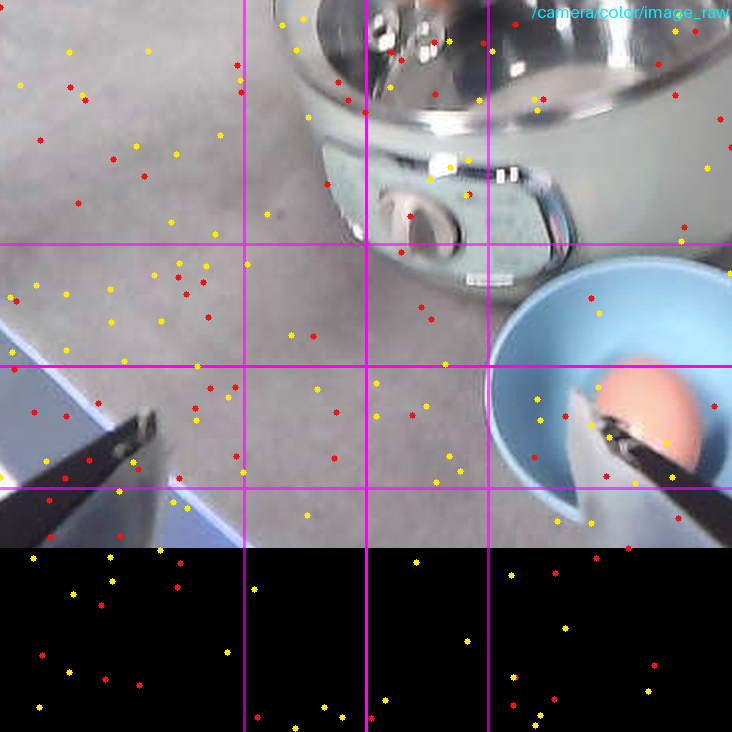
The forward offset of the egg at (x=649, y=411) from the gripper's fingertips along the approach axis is 193 mm.
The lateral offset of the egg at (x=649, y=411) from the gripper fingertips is 109 mm right.
